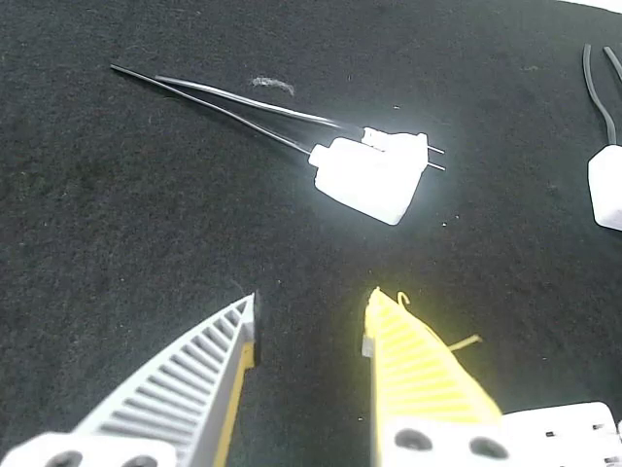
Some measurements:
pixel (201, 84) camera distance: 25.8 centimeters
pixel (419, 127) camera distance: 27.0 centimeters
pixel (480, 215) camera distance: 24.3 centimeters
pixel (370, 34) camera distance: 30.8 centimeters
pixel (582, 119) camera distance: 29.8 centimeters
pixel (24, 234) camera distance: 19.6 centimeters
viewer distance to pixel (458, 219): 23.9 centimeters
